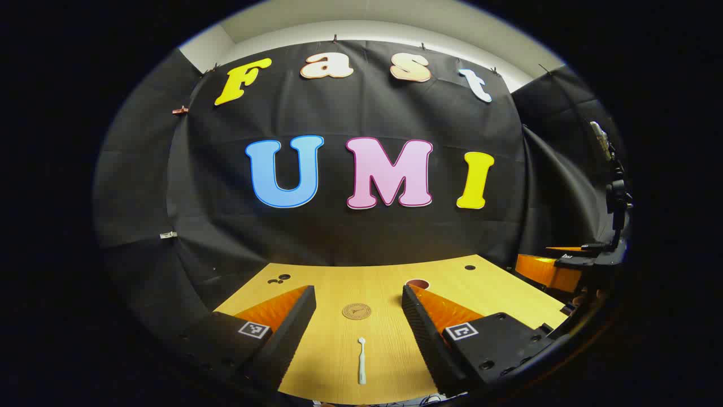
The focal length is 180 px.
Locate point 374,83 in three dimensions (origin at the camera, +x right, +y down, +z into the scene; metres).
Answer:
(0.057, -0.584, 0.586)

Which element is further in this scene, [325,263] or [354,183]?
[325,263]

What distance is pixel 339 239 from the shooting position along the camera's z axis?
0.757 metres

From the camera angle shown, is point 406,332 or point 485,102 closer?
point 406,332

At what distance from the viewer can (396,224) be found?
0.744m

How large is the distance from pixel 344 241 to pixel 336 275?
0.172m

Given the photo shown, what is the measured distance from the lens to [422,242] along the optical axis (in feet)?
2.533

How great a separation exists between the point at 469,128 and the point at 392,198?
516mm

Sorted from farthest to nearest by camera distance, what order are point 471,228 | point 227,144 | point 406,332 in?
point 471,228
point 227,144
point 406,332

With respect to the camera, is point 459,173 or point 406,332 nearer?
point 406,332

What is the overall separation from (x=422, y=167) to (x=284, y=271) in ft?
2.558

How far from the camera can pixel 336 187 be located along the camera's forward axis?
2.249 feet

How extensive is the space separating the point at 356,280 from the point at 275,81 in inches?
41.20

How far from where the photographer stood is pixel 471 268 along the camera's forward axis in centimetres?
66.2

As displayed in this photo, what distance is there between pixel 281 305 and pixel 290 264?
0.777 m

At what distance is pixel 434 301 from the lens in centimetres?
11.4

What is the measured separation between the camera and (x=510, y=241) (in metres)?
0.784

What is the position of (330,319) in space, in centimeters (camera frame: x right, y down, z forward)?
(-8.8, 36.7, 42.8)

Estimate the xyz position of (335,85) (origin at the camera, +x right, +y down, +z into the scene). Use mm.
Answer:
(-104, -572, 582)

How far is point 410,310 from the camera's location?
0.385 ft

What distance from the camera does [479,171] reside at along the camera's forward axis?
0.683m

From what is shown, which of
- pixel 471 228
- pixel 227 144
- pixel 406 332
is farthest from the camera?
pixel 471 228

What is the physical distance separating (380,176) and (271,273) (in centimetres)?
66.4
